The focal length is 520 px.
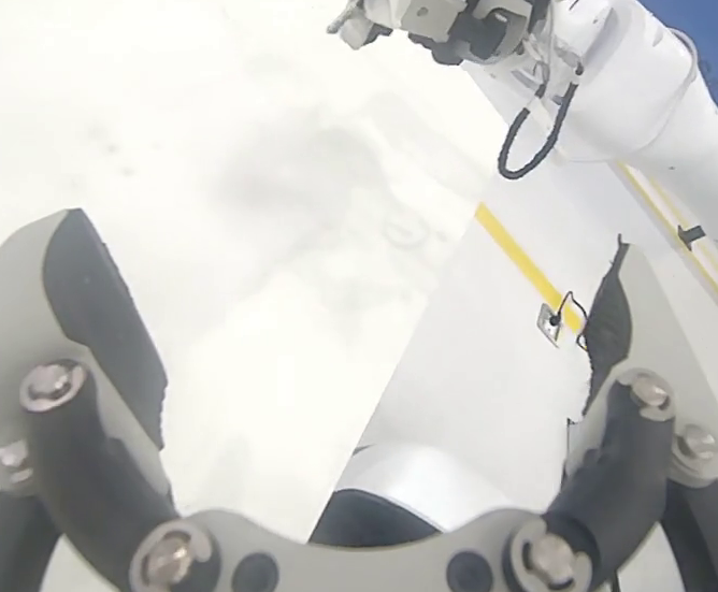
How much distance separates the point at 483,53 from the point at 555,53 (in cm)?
10.9

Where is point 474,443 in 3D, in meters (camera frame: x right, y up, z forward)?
(0.305, -0.384, 1.399)

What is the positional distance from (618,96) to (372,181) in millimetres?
213

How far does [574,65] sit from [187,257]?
0.923 feet

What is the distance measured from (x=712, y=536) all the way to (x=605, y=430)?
0.02m

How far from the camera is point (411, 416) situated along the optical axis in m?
1.31

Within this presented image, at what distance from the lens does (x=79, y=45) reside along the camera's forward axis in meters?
0.31

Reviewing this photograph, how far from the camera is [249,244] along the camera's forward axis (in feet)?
1.14

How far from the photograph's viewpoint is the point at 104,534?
7.3cm

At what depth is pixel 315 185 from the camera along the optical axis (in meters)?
0.41

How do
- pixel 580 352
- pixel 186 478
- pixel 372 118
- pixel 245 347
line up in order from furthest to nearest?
pixel 580 352 → pixel 372 118 → pixel 245 347 → pixel 186 478

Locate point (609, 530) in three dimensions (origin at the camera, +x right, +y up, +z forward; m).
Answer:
(0.032, -0.030, 0.068)

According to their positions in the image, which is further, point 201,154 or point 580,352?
point 580,352

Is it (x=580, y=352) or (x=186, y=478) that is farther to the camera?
(x=580, y=352)

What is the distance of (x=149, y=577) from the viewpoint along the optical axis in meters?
0.06

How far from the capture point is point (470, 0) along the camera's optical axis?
231 millimetres

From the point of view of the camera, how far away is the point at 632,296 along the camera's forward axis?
103 mm

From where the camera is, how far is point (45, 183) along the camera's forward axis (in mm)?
274

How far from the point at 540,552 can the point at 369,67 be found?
534 mm

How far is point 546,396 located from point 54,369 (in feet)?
5.68

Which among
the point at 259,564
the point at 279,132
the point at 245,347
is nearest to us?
the point at 259,564

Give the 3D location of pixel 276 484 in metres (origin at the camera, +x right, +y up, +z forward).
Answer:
(-0.047, -0.107, 0.311)
